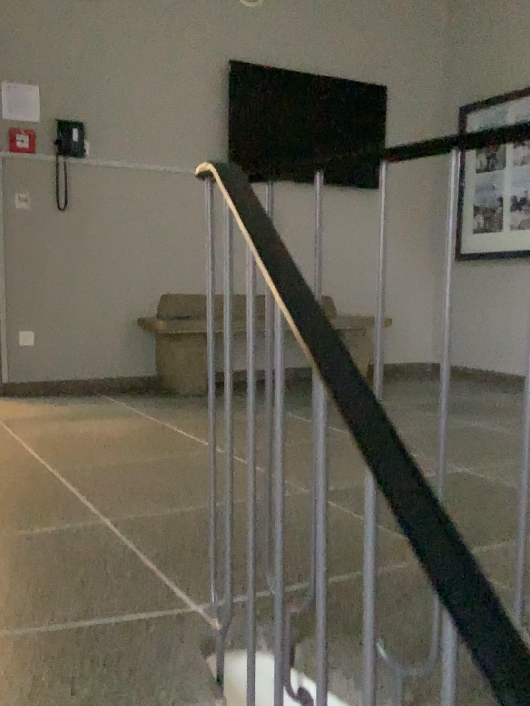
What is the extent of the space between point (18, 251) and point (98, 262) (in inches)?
19.3

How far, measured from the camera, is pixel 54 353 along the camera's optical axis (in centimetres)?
482

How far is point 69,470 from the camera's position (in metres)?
2.80

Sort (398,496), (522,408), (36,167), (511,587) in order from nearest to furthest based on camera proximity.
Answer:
(398,496)
(522,408)
(511,587)
(36,167)

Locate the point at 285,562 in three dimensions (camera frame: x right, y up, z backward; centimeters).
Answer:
(5, -47, -175)

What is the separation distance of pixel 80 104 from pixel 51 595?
3740 mm

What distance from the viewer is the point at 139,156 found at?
4992 millimetres

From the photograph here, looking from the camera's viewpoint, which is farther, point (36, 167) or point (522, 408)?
point (36, 167)

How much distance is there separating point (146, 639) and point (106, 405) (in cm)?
298

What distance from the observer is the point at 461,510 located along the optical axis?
2428 millimetres

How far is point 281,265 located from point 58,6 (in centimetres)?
428

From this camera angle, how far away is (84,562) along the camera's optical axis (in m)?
1.91

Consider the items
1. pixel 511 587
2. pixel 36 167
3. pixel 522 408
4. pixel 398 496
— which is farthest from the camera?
pixel 36 167

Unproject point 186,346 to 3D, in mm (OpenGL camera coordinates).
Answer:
(-489, 41, -4843)

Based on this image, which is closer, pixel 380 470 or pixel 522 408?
pixel 380 470

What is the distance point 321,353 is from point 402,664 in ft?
2.66

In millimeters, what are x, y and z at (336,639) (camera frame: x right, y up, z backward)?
(147, -588, -1587)

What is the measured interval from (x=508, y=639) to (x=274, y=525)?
1.86 feet

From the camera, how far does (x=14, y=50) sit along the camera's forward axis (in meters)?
4.54

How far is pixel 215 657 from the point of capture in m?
1.52

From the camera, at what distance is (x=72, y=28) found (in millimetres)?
4702

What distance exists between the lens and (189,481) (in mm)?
2667
